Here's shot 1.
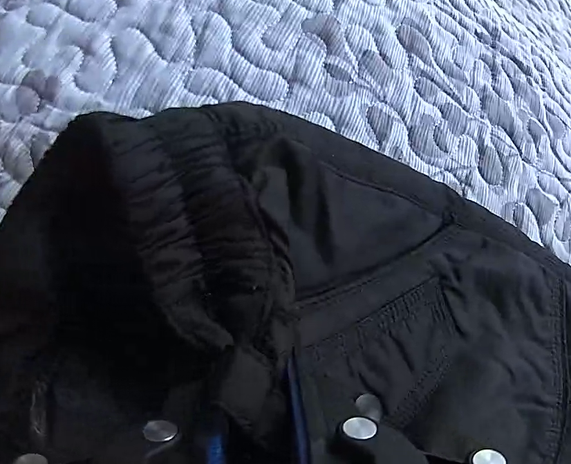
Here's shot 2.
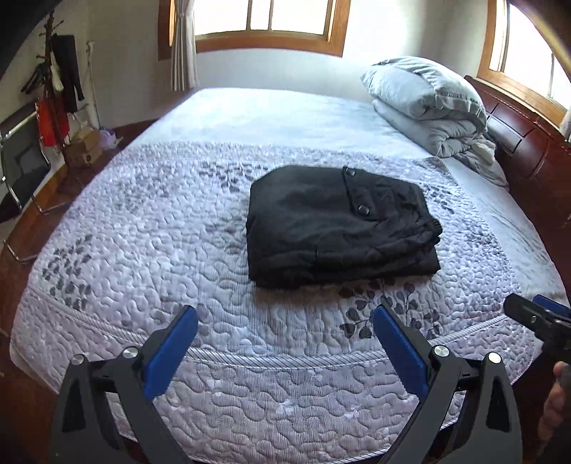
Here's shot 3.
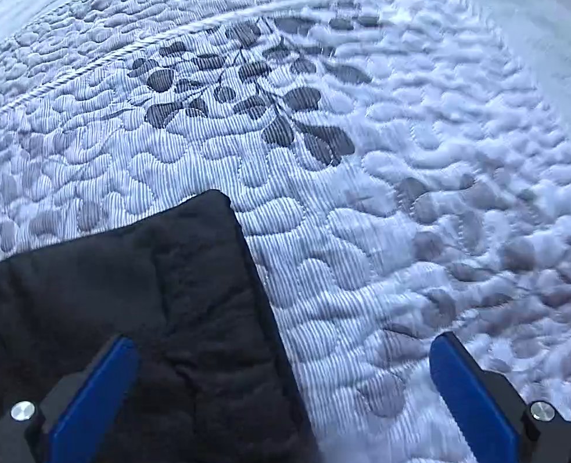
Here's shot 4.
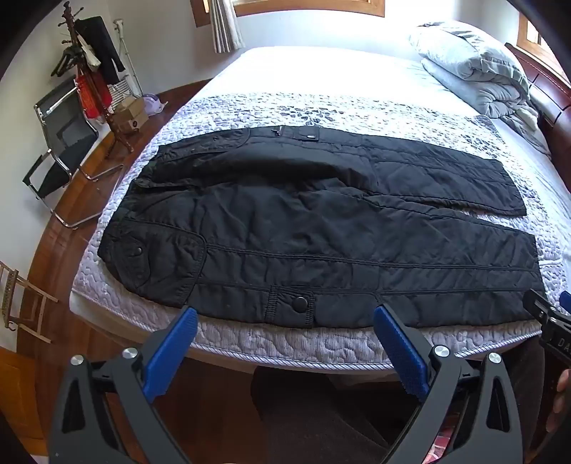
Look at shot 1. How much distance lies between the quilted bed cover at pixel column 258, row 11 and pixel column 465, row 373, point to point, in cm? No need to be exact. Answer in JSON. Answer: {"estimate_cm": 20}
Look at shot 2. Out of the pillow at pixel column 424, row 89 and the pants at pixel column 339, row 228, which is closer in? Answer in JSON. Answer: {"estimate": "pants"}
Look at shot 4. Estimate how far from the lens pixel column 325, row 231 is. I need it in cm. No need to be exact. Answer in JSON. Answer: {"estimate_cm": 31}
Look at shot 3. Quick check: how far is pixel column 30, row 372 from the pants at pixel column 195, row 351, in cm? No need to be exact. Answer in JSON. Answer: {"estimate_cm": 9}
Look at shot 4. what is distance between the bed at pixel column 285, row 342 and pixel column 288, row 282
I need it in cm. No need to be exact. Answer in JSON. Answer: {"estimate_cm": 8}
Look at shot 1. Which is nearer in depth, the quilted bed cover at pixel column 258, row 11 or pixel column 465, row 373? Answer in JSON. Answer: {"estimate": "pixel column 465, row 373"}
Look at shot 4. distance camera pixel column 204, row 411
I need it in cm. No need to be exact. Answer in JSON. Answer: {"estimate_cm": 65}
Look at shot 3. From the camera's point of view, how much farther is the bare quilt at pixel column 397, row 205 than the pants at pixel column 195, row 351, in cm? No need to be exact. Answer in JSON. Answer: {"estimate_cm": 5}
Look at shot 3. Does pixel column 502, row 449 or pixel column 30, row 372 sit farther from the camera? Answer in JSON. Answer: {"estimate": "pixel column 30, row 372"}
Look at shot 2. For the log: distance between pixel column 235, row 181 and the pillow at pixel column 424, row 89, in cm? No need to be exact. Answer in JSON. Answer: {"estimate_cm": 100}
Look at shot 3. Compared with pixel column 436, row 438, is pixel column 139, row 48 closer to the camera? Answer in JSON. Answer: {"estimate": false}
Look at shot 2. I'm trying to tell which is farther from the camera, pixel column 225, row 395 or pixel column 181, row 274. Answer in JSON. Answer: {"estimate": "pixel column 181, row 274"}
